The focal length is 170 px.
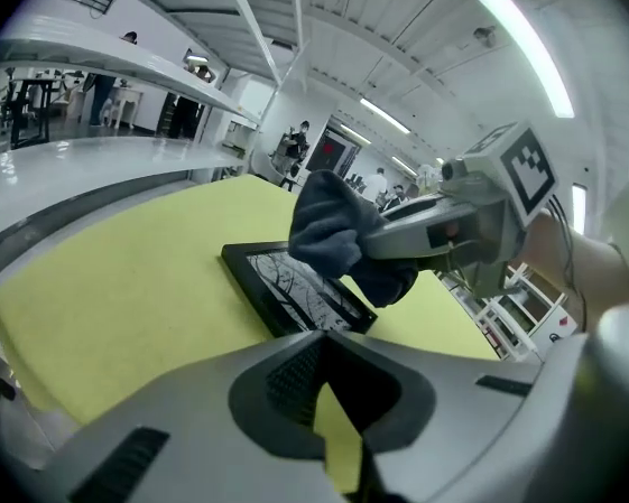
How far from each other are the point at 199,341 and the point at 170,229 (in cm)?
14.0

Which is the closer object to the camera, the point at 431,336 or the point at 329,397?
the point at 329,397

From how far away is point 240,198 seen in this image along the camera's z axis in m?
0.33

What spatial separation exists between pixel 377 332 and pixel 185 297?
8.32 inches

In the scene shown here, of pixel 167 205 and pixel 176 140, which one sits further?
pixel 176 140

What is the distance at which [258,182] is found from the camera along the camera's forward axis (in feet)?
1.63

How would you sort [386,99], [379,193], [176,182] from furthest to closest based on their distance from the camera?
[379,193] > [386,99] > [176,182]

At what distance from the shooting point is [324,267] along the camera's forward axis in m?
0.13

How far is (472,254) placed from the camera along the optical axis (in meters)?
0.11

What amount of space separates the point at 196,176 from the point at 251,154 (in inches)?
34.62

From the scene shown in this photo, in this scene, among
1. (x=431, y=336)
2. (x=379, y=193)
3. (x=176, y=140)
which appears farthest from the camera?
(x=379, y=193)

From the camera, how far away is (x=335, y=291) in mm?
215

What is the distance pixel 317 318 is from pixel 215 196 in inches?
11.01

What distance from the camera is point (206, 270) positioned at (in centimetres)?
15.2

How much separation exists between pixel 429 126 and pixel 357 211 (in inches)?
167.88

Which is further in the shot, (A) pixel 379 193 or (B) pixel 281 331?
(A) pixel 379 193

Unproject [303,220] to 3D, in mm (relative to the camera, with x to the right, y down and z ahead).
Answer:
(-10, -27, 146)

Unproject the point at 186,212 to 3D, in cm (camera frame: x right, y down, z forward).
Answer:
(-17.9, -5.4, 20.1)

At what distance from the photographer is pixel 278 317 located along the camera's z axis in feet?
0.46

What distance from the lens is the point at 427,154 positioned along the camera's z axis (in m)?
3.63

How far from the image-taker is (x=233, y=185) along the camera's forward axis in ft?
1.22

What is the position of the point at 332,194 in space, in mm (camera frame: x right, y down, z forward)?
(16, -52, 148)

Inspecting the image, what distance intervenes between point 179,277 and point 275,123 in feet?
17.54
